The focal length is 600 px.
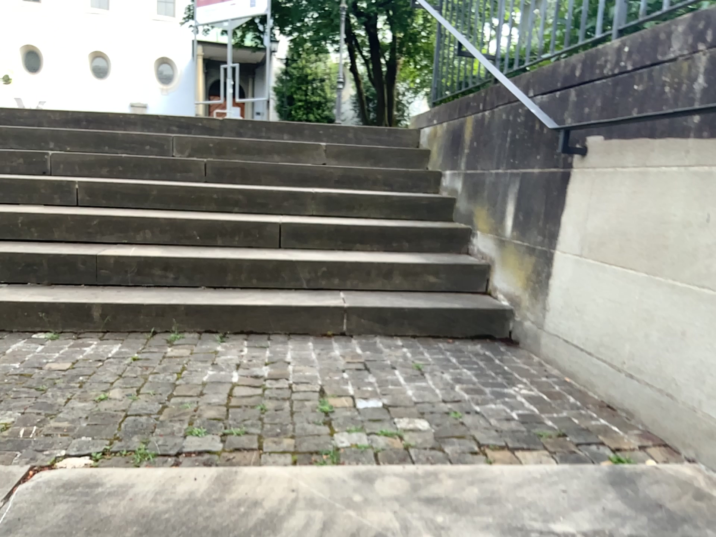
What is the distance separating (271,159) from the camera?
411 centimetres

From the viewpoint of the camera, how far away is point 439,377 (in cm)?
221

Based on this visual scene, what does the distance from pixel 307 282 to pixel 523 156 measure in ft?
3.76

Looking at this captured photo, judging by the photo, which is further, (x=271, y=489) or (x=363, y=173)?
(x=363, y=173)

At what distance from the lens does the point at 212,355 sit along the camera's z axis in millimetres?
2332

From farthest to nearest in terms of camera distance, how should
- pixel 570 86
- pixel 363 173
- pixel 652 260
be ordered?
pixel 363 173 → pixel 570 86 → pixel 652 260

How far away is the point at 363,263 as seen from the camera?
2957 millimetres

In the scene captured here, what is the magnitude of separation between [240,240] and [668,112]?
201 cm

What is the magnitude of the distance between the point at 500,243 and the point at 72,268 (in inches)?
78.9

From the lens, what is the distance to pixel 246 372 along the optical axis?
2.15m

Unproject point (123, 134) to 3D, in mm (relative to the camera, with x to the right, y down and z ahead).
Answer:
(-1609, -945, 4230)

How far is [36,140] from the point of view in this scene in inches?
157

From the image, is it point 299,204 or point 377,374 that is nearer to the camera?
point 377,374

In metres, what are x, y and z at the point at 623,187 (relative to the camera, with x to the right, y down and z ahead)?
(0.88, -0.26, 1.96)

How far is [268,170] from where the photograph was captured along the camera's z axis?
3957 millimetres

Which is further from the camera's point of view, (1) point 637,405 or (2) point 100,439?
(1) point 637,405

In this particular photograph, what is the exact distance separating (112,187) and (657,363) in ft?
9.83

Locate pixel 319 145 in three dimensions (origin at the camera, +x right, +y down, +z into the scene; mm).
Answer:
(-241, -892, 4355)

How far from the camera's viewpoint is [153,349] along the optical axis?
2.36 metres

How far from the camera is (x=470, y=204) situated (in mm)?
3342

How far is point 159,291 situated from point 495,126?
1843 millimetres

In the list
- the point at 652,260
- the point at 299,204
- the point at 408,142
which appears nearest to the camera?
the point at 652,260

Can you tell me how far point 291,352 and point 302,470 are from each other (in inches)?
39.1
